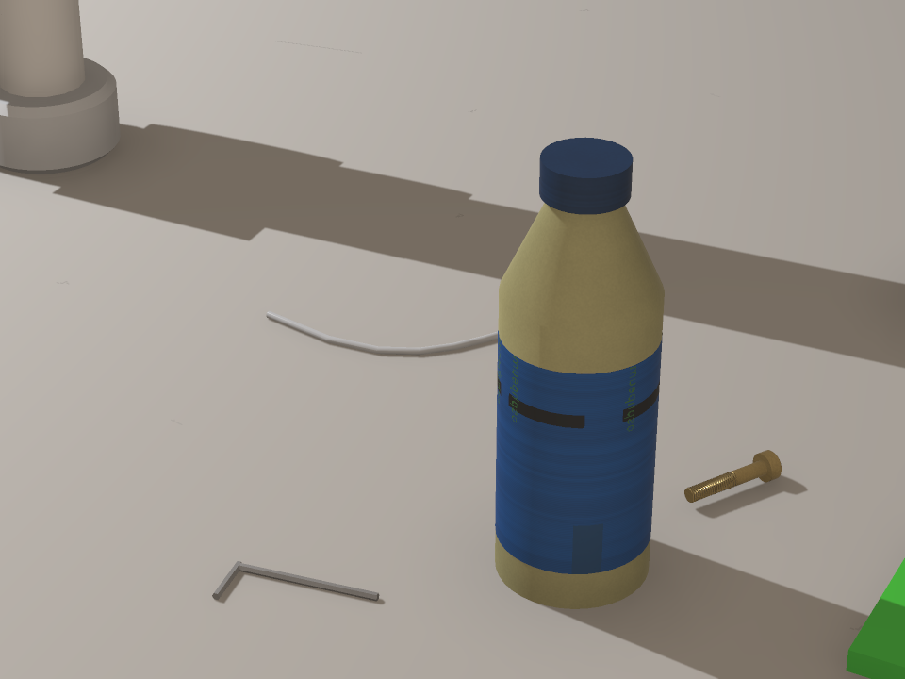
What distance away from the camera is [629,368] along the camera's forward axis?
0.749 m

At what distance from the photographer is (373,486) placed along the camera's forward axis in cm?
85.9

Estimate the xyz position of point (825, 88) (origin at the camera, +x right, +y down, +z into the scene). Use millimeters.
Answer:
(192, -129, 1172)

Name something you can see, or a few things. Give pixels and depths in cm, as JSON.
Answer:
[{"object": "bottle", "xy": [578, 388], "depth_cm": 74.8}, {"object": "bolt", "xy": [759, 468], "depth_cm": 85.6}]

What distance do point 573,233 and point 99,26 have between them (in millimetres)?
572

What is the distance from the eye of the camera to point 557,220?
73.7cm

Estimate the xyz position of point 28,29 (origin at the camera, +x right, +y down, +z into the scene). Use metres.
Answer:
(-0.197, -0.144, 1.059)

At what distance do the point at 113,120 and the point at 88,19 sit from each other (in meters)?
0.172

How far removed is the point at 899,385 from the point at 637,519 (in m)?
0.185

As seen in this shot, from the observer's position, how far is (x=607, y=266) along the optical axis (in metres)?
0.736

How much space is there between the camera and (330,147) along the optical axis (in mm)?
1110

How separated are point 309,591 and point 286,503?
5.6 centimetres

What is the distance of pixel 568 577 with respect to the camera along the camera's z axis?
2.583ft

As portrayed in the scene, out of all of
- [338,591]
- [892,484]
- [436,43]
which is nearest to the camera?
[338,591]

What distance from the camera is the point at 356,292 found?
98.7 centimetres

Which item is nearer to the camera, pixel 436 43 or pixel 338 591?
pixel 338 591

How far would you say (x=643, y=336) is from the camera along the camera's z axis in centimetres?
74.7

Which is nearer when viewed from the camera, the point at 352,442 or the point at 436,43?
the point at 352,442
